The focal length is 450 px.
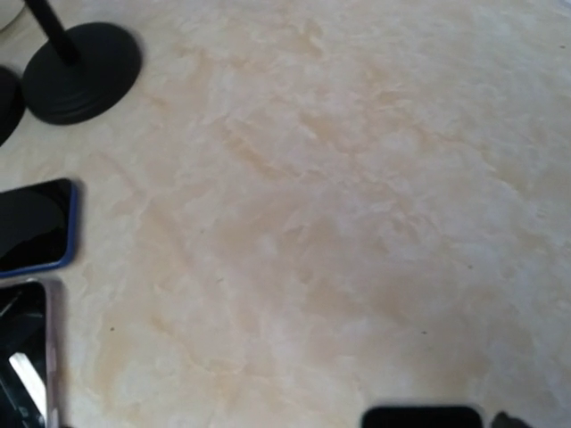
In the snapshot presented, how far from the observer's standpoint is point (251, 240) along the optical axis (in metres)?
0.298

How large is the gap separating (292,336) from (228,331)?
0.039 metres

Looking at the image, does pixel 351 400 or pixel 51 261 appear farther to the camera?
pixel 51 261

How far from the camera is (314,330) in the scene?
26.8cm

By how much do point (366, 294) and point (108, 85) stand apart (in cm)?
26.3

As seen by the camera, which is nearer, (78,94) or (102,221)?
(102,221)

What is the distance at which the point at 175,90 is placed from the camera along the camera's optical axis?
0.361 metres

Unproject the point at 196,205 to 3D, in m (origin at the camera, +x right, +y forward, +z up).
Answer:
(-0.058, 0.312, 0.006)

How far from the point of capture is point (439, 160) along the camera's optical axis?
1.022 feet

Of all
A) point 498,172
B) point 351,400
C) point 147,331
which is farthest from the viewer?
point 498,172

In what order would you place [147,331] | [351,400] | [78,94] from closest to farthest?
[351,400], [147,331], [78,94]

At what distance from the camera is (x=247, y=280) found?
286 mm

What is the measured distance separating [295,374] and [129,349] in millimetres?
105

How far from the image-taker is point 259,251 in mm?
294

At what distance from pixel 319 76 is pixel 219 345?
0.219 meters

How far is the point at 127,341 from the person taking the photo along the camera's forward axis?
0.274m

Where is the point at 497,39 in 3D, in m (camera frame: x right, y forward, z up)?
(0.187, 0.358, 0.152)

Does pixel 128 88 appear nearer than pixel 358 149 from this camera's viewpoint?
No

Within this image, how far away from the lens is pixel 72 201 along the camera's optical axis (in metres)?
0.312

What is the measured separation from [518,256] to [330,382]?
146 mm

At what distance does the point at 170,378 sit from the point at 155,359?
1.5 centimetres

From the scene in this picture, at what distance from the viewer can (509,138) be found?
31.4cm

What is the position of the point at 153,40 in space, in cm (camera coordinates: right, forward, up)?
(-11.7, 39.1, 15.8)
